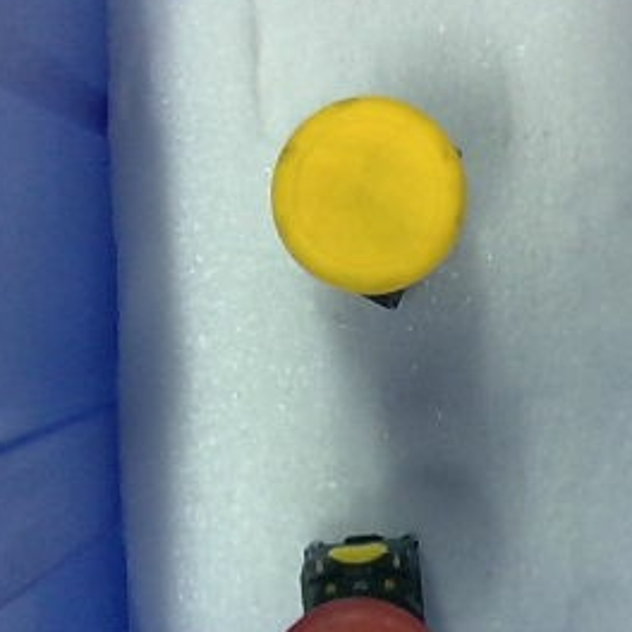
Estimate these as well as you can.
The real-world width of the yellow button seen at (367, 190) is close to 3.7 centimetres.
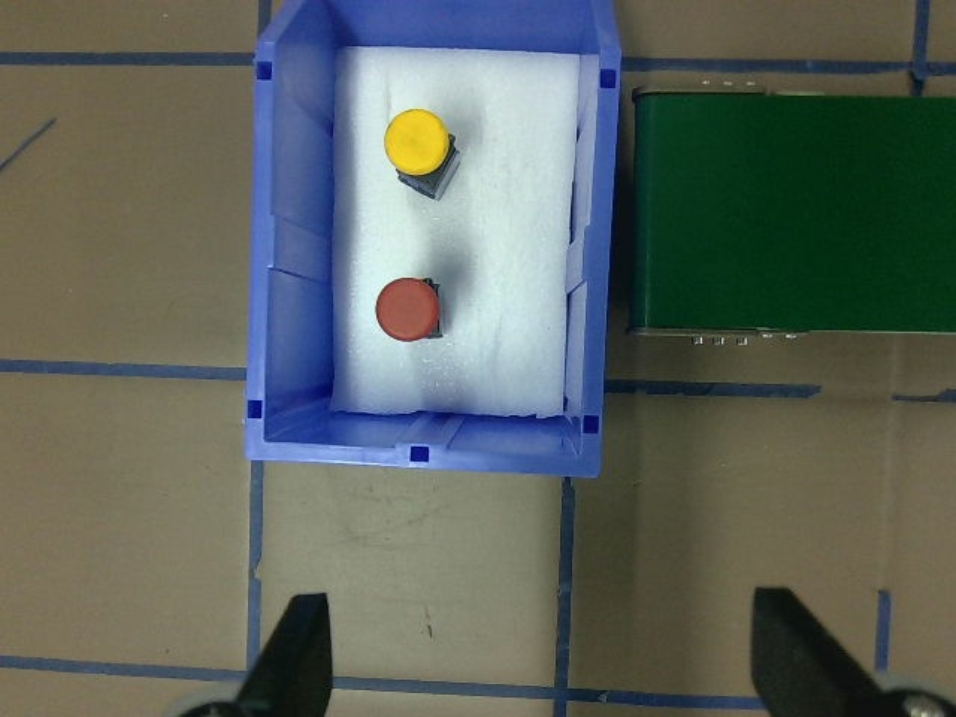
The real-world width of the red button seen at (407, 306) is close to 3.7 centimetres.
